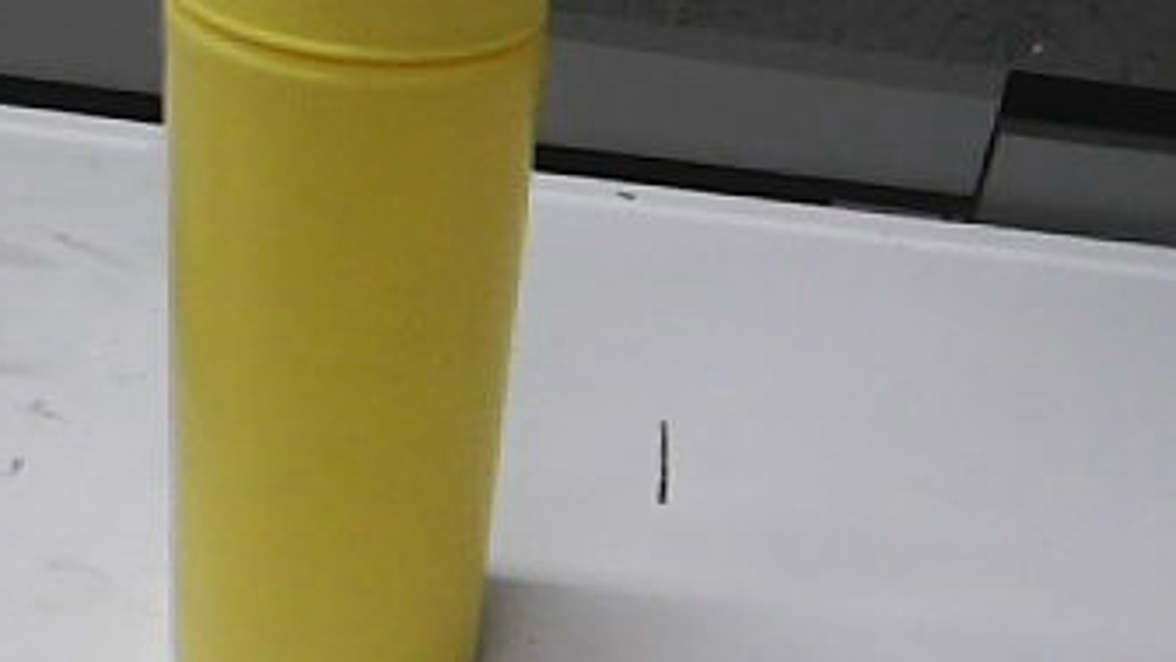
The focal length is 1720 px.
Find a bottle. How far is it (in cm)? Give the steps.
Location: (348, 306)
Endpoints: (169, 147), (529, 202)
Apparent size = sqrt((529 - 169)**2 + (202 - 147)**2) = 364 px
Actual size ~ 6.0 cm
Depth = focal length * actual size / apparent size = 1720 * 6.0 / 364 = 28.4 cm
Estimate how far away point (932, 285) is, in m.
0.535
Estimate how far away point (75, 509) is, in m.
0.396
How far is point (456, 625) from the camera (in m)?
0.342
